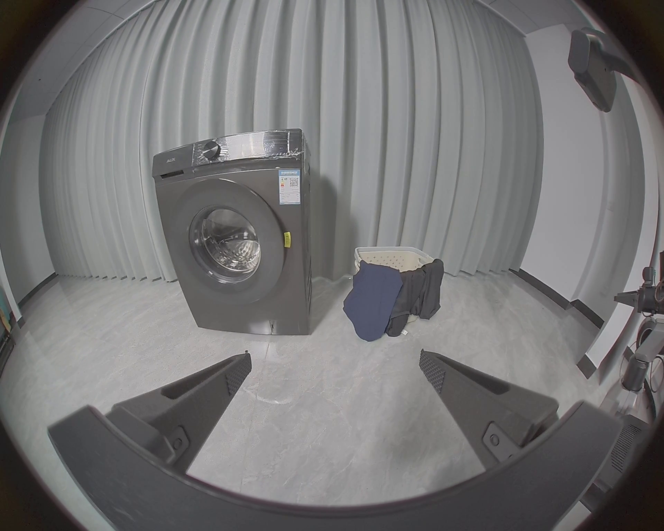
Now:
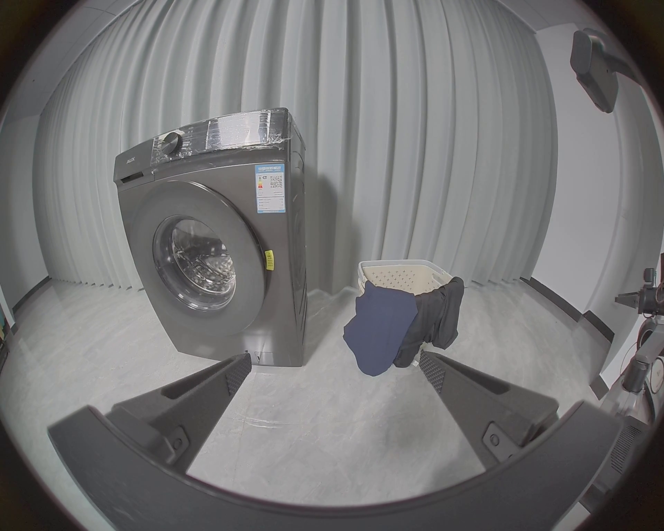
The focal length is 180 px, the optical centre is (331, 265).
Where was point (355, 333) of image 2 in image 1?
[353, 305]
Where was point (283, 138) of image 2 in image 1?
[299, 151]
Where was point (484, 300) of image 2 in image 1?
[472, 287]
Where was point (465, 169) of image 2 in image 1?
[449, 168]
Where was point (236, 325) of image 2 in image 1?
[257, 293]
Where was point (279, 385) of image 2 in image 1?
[290, 350]
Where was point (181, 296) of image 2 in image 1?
[210, 272]
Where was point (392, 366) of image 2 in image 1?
[385, 335]
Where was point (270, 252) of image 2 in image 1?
[288, 233]
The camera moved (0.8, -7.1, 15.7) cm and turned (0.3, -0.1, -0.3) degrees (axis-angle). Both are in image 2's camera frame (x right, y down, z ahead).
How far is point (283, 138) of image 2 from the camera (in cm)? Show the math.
In image 1: (299, 151)
Lens distortion: too large to triangulate
Depth by eye: about 32.3 cm
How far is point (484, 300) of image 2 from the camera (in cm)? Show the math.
In image 1: (472, 287)
Lens distortion: too large to triangulate
Depth by eye: about 108.5 cm
